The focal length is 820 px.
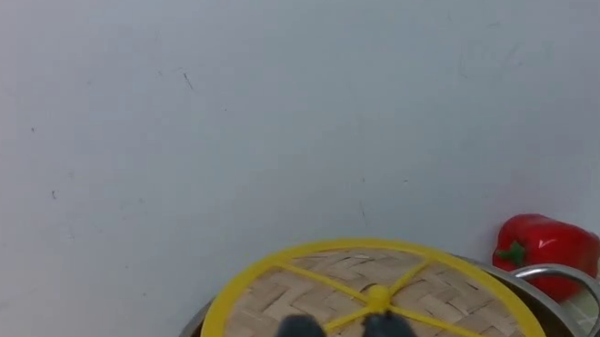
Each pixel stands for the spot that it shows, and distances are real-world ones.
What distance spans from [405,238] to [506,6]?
8.28 inches

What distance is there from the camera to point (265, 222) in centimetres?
64.7

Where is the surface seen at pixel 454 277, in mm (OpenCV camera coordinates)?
(109, 77, 576)

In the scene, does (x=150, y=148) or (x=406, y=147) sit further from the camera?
(x=406, y=147)

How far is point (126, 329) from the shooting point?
643 mm

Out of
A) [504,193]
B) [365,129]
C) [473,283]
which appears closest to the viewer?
[473,283]

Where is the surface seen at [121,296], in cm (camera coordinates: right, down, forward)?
(-13.5, 9.7, 62.8)

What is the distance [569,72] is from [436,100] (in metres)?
0.127

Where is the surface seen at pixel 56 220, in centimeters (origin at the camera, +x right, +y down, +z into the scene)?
(-17.1, 3.7, 58.5)

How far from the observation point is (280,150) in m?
0.625

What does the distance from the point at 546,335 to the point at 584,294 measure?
0.166 metres

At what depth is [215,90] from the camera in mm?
586

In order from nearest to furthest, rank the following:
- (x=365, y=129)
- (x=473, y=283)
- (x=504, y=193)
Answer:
(x=473, y=283) < (x=365, y=129) < (x=504, y=193)

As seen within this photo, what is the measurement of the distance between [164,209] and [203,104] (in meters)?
0.086

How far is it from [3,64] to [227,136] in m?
0.160

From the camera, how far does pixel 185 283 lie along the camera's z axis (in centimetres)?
64.4

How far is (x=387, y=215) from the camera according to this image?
27.03 inches

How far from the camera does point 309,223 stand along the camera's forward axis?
662 millimetres

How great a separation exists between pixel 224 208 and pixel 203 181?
30mm

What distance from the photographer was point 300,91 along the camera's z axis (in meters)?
0.610

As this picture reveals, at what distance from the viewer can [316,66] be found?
1.988ft

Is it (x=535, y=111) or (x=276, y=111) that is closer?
(x=276, y=111)
